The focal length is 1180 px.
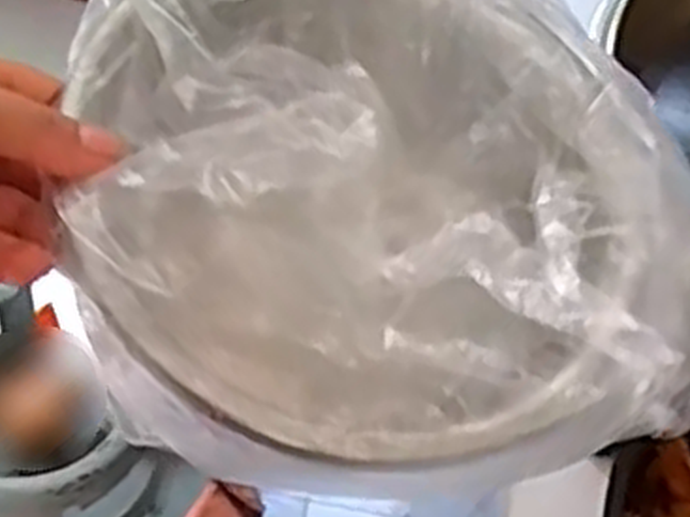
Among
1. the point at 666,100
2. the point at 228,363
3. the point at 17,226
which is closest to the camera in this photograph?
the point at 228,363

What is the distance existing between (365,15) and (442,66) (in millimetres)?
37

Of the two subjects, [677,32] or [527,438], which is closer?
[527,438]

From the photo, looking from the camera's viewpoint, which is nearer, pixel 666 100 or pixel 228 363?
pixel 228 363

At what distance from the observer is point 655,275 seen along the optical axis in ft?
1.414

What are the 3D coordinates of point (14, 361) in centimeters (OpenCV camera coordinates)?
(-25.5, 8.0, 88.8)

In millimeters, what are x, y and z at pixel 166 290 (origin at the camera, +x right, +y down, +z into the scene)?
(-55, 10, 358)

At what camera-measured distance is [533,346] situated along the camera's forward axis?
0.414 metres

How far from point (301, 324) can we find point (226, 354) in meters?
0.026

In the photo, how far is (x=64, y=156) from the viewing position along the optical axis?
383 mm

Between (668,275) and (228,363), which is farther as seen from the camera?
(668,275)

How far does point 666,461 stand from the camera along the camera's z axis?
0.521 m

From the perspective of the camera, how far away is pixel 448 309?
1.456 feet

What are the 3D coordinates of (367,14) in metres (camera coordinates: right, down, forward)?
(0.009, -0.098, 0.475)

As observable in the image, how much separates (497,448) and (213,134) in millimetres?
139

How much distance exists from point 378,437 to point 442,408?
0.027m

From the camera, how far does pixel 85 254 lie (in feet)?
1.213

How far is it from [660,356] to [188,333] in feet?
0.510

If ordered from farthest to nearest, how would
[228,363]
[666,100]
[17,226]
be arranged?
[666,100]
[17,226]
[228,363]

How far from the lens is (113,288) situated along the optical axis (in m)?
0.372

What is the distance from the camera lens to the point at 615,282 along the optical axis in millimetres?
431

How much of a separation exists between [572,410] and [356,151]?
110mm

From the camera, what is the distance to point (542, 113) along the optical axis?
18.19 inches
